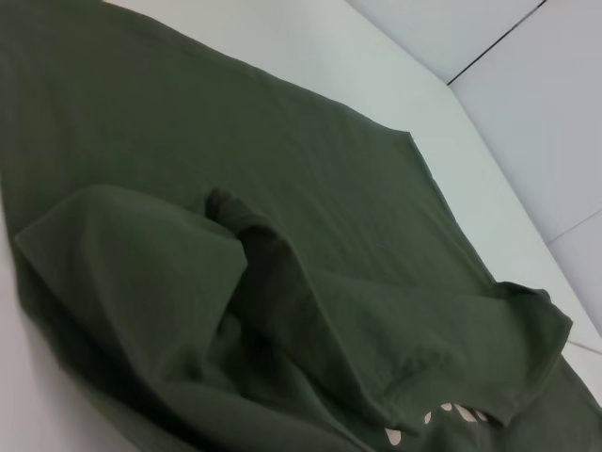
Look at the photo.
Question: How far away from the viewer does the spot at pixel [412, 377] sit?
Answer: 15 inches.

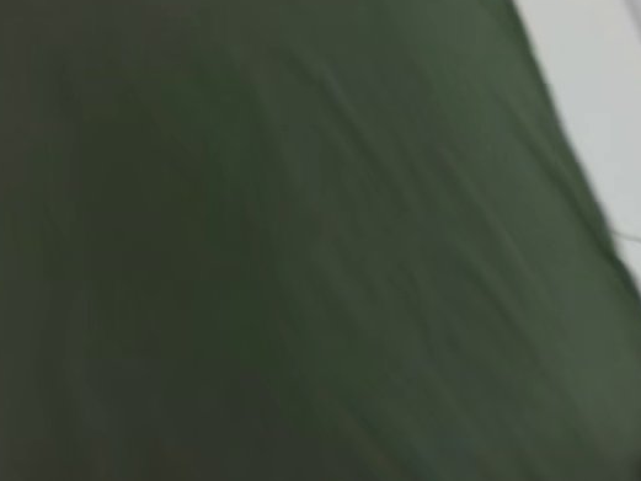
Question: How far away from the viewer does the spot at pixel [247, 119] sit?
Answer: 14 inches.

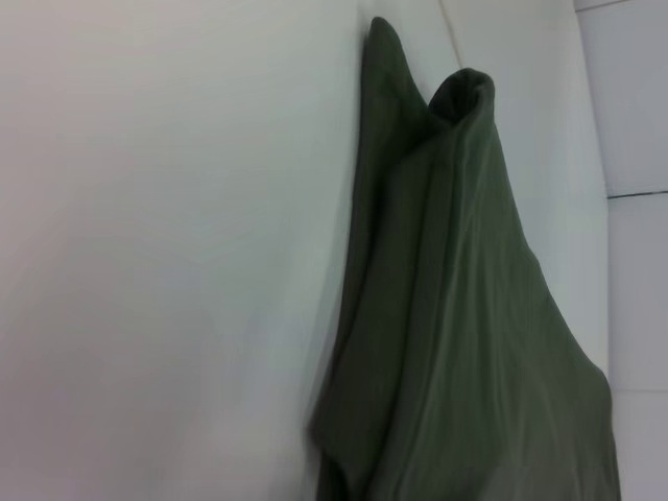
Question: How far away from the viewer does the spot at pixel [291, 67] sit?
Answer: 8 inches.

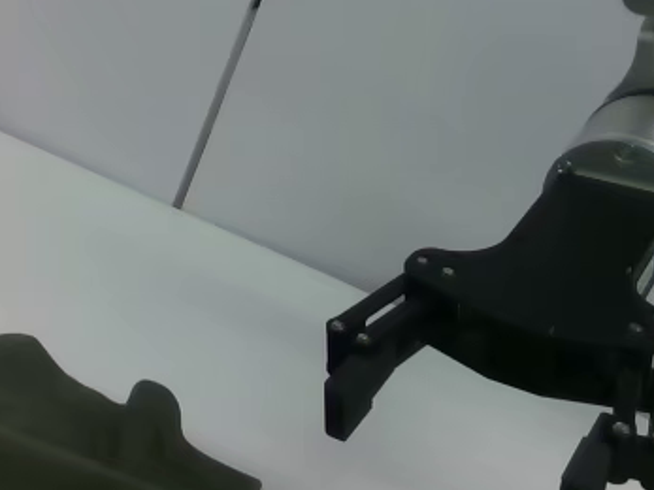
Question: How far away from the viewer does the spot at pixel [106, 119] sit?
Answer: 33 inches.

